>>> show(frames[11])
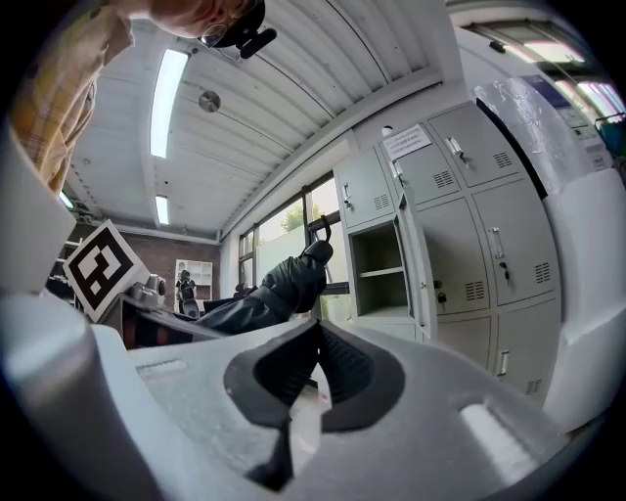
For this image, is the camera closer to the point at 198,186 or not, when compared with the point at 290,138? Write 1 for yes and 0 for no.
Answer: 0
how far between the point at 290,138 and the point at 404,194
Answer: Close to 1.97m.
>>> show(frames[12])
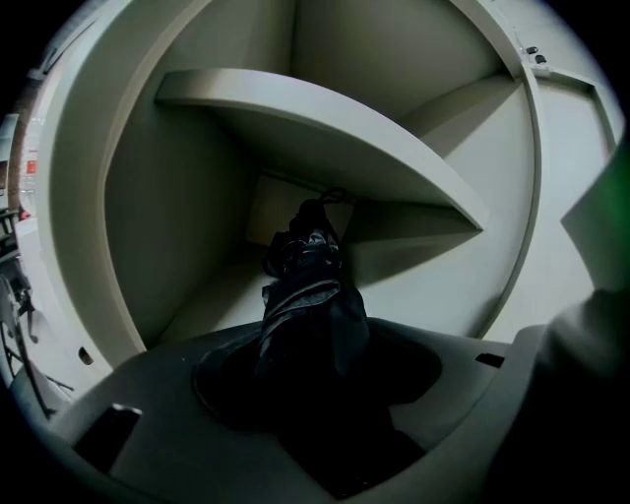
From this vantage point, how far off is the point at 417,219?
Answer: 0.21m.
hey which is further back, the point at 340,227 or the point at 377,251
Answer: The point at 340,227, by depth.
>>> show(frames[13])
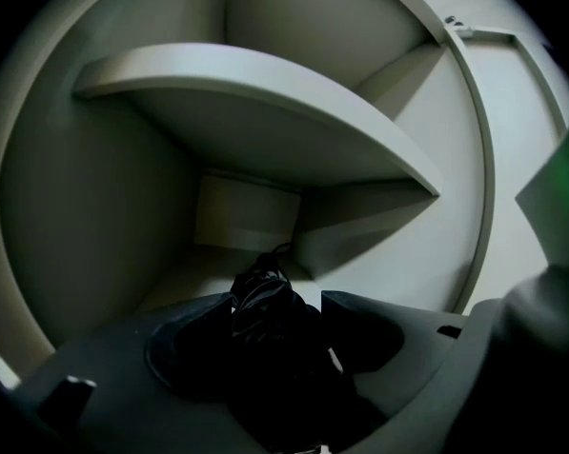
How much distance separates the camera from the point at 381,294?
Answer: I'd say 0.15m.
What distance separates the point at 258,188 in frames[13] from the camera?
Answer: Roughly 0.40m from the viewpoint.
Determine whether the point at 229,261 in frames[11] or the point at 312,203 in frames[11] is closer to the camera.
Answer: It looks like the point at 312,203 in frames[11] is nearer.
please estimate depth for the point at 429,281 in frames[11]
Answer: 0.31m, roughly.
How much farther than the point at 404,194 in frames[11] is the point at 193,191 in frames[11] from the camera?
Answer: Approximately 1.93m.
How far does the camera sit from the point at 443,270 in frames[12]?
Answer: 0.15m, roughly.
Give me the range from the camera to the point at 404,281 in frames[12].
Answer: 0.21m.
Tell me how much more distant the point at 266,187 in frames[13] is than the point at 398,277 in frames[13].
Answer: I'd say 0.26m.
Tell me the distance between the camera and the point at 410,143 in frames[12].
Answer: Around 0.06m.
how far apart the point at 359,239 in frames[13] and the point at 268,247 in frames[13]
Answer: Straight line: 0.29m.
